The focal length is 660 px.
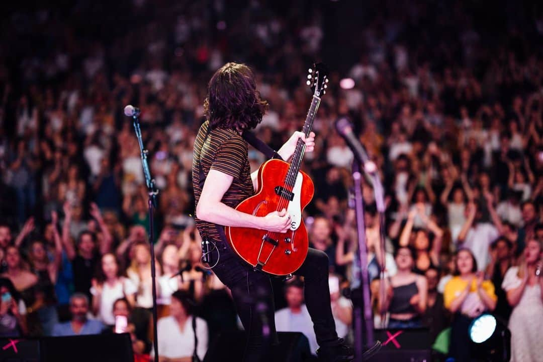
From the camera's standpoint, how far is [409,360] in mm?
4605

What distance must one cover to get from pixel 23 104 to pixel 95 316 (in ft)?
18.8

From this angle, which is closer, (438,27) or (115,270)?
(115,270)

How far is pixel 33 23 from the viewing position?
14641mm

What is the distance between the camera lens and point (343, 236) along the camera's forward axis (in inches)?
299

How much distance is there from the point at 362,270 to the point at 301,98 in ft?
28.4

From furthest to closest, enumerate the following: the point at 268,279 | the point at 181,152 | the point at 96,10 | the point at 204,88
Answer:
1. the point at 96,10
2. the point at 204,88
3. the point at 181,152
4. the point at 268,279

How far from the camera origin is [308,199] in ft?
12.0

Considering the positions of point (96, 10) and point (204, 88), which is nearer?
point (204, 88)

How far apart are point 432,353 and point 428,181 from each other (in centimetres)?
467

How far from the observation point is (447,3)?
573 inches

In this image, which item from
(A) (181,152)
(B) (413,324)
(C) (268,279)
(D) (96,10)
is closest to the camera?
(C) (268,279)

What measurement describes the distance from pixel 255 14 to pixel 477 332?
11170mm

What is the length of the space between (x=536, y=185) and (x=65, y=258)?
6.15 meters

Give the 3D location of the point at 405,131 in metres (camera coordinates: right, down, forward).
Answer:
(2.13, -0.78, 10.51)

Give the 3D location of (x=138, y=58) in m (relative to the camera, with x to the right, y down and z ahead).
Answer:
(-2.81, -2.59, 14.03)

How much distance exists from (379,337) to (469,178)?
16.7ft

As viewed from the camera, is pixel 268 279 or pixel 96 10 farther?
pixel 96 10

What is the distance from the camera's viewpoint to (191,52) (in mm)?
13898

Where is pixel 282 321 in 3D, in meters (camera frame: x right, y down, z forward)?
(0.10, 1.29, 6.07)

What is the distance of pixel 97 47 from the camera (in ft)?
46.4

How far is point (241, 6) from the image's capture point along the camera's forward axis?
1502 cm

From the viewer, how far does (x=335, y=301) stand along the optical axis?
6.01 m
